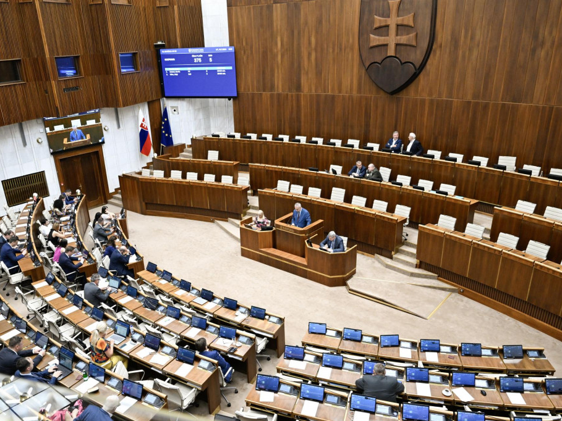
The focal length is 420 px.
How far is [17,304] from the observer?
8006 millimetres

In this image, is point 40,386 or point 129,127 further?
point 129,127

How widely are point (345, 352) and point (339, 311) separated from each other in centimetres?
197

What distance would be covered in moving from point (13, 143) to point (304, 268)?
28.7ft

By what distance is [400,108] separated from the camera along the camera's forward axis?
1191 cm

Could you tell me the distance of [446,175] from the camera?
9930 millimetres

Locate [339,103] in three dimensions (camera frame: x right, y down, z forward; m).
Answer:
(1.79, -3.29, 13.02)

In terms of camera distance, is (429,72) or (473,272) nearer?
(473,272)

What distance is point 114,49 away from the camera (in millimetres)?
12781

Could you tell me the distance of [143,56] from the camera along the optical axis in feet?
46.0

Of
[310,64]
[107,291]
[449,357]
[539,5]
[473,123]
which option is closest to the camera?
[449,357]

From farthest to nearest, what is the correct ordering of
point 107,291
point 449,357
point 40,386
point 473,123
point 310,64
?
point 310,64, point 473,123, point 107,291, point 449,357, point 40,386

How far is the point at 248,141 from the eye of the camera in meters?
13.3

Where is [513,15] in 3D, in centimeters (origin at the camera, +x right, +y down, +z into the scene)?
(524, -439, 948)

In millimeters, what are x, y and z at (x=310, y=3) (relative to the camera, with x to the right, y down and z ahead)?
(867, -6172, 12627)

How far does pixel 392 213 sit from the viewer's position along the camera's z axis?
937 cm

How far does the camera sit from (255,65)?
1413 centimetres

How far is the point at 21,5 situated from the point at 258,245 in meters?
8.64

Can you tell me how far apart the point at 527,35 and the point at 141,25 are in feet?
36.5

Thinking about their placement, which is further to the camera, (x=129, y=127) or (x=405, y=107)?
(x=129, y=127)

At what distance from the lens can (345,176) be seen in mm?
10496

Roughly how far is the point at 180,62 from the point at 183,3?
2248 mm

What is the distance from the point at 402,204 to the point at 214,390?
246 inches
